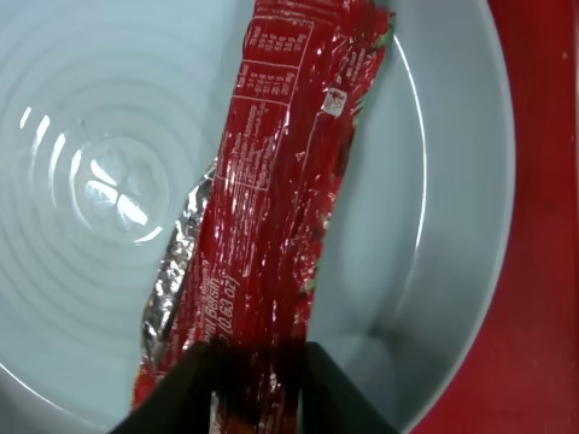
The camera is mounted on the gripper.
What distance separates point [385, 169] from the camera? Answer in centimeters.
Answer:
9.6cm.
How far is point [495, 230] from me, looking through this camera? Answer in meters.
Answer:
I'd estimate 0.080m.
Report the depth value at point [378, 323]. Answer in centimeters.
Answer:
Somewhere near 10.2cm.
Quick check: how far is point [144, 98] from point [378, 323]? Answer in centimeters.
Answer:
Straight line: 8.4cm.
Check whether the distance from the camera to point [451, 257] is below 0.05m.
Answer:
No.
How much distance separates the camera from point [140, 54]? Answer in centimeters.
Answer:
Approximately 9.7cm.
